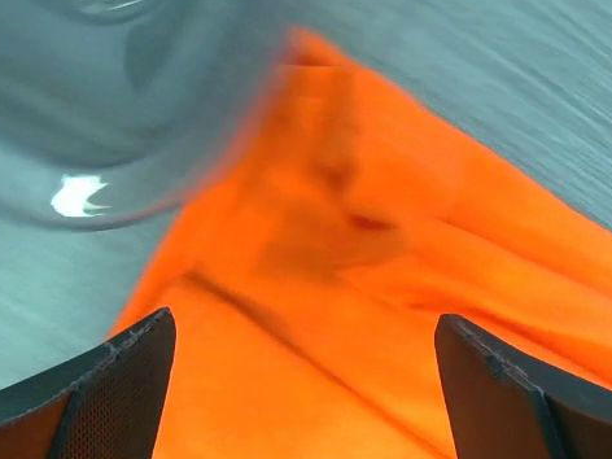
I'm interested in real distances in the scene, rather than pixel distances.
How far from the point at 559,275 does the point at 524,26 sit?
4.20 inches

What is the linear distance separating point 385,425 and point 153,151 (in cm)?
14.9

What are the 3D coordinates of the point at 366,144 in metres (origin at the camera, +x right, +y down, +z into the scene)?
(0.025, -0.034, 0.209)

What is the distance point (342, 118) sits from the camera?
0.209m

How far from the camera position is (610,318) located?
21.9 cm

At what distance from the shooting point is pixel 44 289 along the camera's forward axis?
0.203 metres

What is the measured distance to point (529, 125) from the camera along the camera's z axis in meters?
0.218

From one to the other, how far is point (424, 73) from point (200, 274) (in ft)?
0.406

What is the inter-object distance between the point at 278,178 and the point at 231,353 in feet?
0.242

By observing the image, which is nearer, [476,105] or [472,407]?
[472,407]

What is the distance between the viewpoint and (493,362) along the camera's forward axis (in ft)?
0.345

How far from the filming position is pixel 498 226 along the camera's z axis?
8.47 inches

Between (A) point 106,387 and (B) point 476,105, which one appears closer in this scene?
(A) point 106,387

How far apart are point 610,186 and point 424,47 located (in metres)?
0.102

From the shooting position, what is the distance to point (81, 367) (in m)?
0.101

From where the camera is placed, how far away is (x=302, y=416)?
0.209 metres

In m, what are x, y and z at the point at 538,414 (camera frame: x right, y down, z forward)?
(0.040, 0.032, 0.084)

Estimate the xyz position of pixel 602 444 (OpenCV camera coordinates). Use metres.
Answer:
(0.040, 0.029, 0.066)

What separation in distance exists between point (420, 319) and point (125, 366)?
0.137 meters

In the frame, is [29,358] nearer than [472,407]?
No

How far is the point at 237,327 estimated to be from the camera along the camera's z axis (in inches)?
8.14
